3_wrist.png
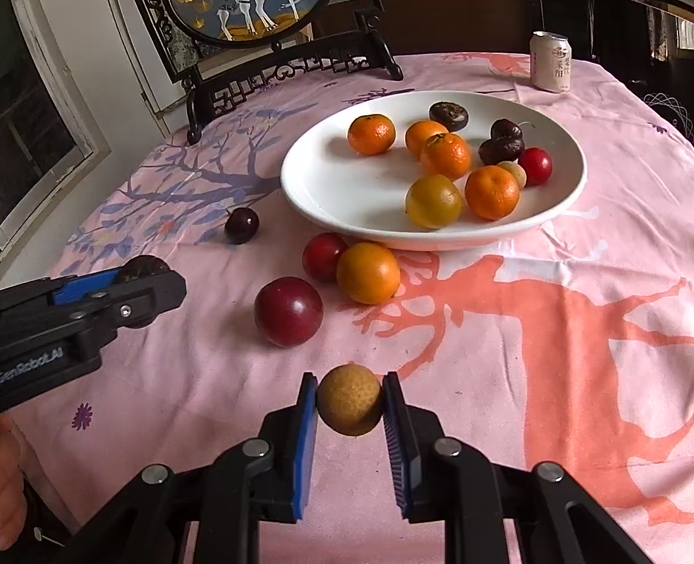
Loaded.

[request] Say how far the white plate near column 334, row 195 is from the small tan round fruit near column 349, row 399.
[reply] 21cm
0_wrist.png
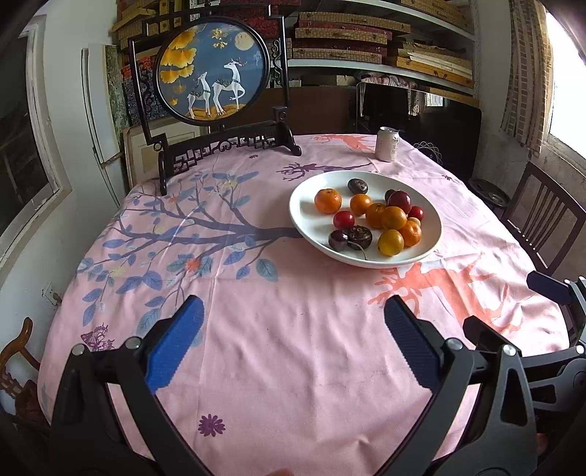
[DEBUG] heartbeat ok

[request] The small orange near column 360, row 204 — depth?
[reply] 35cm
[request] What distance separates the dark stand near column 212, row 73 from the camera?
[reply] 43cm
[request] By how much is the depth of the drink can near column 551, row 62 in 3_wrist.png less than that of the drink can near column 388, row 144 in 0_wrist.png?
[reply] 19cm
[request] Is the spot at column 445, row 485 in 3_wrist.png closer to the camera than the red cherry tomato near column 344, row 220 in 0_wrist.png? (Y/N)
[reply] Y
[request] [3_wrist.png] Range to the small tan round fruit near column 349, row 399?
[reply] 10cm
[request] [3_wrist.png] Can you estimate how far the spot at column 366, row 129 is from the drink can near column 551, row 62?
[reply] 33cm
